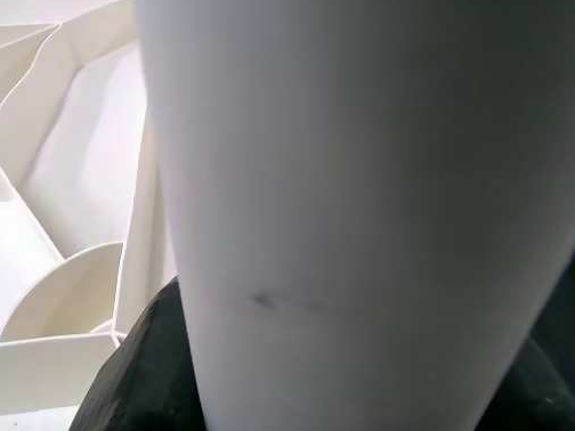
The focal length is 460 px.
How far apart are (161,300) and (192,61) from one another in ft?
0.13

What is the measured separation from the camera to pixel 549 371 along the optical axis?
2.41 inches

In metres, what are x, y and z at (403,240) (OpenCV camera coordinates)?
(0.011, 0.002, 0.046)

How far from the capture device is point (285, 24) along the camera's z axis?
0.04 metres

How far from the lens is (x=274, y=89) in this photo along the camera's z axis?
0.133 ft

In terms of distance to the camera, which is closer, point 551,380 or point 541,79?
point 541,79

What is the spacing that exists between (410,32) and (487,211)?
0.061 feet

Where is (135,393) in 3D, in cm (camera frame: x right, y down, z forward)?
(-1.9, 2.2, 5.6)

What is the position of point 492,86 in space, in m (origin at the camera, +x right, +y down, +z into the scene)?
(0.017, -0.011, 0.040)

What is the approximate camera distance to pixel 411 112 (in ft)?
0.13

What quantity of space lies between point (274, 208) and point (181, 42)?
1.8 cm

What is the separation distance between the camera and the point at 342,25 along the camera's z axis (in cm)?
3.8

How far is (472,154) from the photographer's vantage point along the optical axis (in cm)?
4.2

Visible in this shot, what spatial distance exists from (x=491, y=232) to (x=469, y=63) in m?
0.02

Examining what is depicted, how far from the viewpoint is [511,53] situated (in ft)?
0.13

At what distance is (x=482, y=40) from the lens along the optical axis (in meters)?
0.04

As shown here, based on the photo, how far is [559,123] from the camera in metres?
0.04
